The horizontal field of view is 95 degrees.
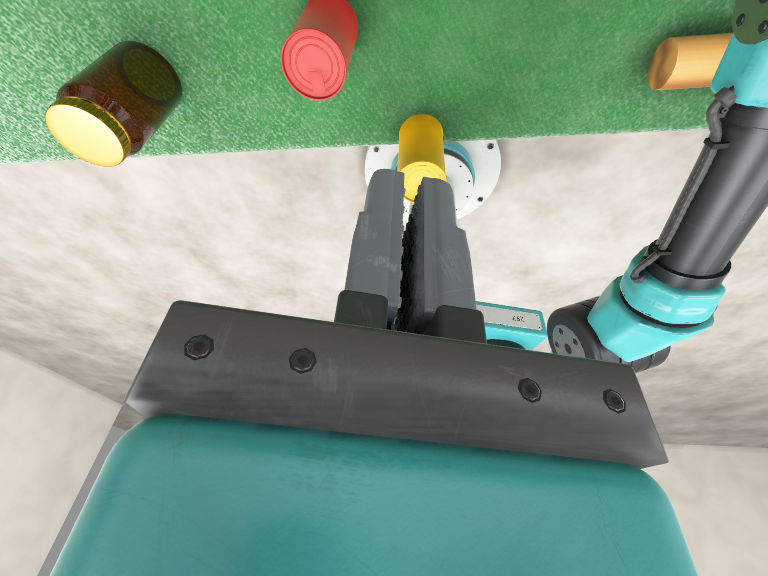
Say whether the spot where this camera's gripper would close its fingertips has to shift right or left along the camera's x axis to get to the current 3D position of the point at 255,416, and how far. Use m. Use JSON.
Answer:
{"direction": "left", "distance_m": 0.027}

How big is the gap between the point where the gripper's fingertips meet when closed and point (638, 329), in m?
0.350

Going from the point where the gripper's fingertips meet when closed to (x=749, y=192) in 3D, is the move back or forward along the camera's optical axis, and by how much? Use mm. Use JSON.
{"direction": "forward", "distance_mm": 125}

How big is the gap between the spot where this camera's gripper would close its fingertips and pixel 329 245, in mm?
1763

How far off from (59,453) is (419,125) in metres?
5.061

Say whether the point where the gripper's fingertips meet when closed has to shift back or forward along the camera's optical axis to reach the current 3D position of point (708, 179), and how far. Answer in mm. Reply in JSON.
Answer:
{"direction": "forward", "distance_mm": 137}

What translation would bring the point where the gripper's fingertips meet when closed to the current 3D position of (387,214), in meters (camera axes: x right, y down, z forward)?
(-0.005, 0.005, -0.030)

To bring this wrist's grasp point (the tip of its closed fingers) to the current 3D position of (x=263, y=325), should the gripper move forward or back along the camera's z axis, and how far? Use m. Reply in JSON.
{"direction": "back", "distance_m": 0.063}

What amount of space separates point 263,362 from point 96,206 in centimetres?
221.0

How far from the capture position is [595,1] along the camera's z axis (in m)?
0.403

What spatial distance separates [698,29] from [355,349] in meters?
0.606

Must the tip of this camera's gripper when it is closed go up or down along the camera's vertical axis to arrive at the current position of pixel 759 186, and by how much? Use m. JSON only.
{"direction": "up", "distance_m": 0.046}

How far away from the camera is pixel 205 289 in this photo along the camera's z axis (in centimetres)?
225.6

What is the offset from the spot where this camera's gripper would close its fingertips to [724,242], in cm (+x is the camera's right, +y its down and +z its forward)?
(26.7, -1.0, 15.5)

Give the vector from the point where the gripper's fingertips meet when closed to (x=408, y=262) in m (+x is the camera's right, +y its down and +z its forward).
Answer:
(0.002, 0.018, -0.013)

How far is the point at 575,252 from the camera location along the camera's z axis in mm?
1790

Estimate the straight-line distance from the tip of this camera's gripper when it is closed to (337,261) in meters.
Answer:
1.851

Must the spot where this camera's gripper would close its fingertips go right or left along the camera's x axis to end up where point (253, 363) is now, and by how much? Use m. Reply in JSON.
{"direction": "left", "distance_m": 0.029}

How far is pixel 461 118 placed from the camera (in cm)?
52.0

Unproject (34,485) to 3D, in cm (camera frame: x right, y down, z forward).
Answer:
(-340.1, 192.2, 343.3)
